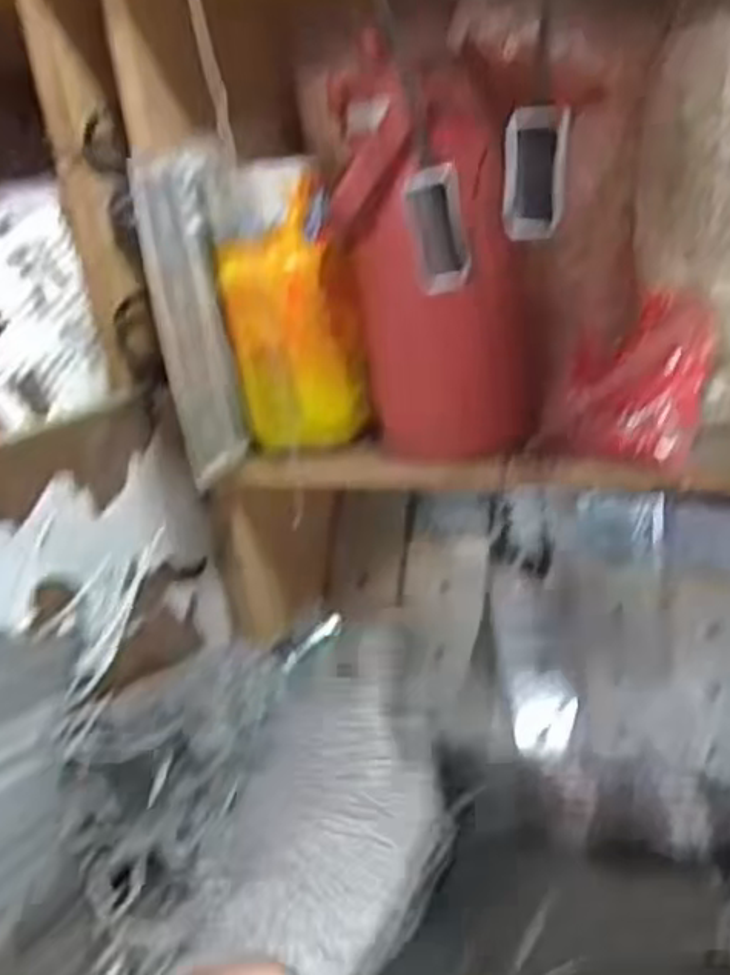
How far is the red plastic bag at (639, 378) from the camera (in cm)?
52.9
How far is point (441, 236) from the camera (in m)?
0.473
